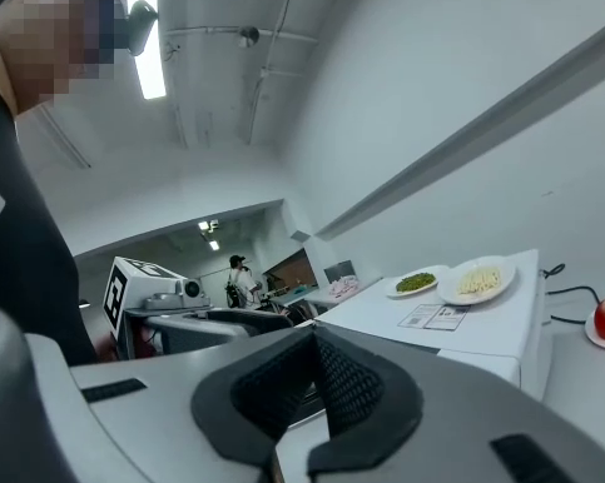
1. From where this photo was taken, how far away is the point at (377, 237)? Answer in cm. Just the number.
175.6
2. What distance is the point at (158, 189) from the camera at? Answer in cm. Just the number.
210.1
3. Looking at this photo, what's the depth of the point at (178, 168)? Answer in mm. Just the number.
2260
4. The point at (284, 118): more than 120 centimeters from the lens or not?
Yes
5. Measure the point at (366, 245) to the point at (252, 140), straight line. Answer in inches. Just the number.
90.3
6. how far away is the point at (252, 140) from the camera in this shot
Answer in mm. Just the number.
2684
